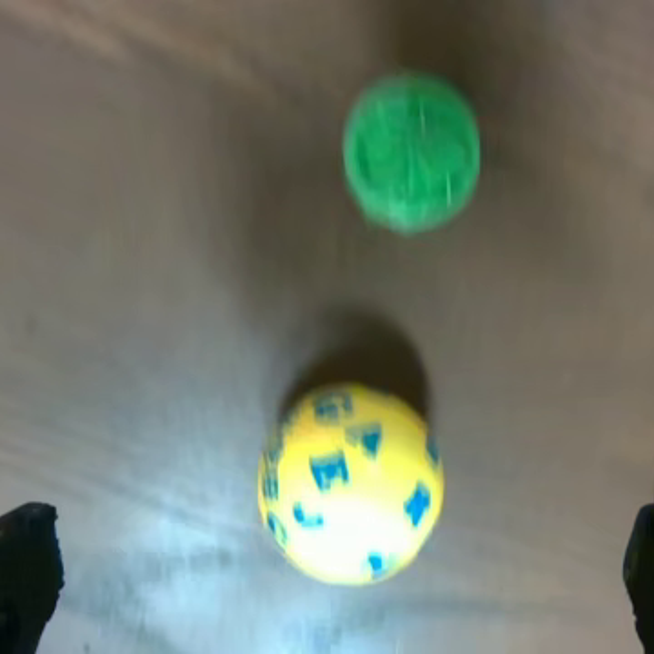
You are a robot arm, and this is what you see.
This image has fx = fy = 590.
Aiming the tool tip at the green ribbed disc located at (413, 135) without moving forward requires 0.030 m right and 0.040 m up.
The distance from the fingertips to the yellow blue-lettered ball located at (349, 469) is 0.089 m.
The approach-axis offset between the TCP and the green ribbed disc located at (413, 135) is 0.158 m.
